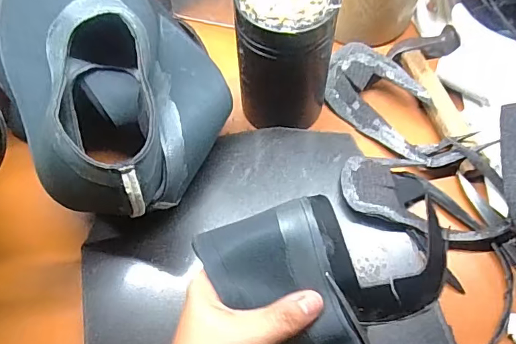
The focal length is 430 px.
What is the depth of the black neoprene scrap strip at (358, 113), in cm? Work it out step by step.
Edge pixels: (329, 63), (457, 161)
True size: about 17.8 cm
Size in pixels = sqrt((457 - 329)^2 + (161 - 63)^2) = 161 px
Distance from the camera = focal length * true size / size in pixels = 430 * 17.8 / 161 = 47.5 cm
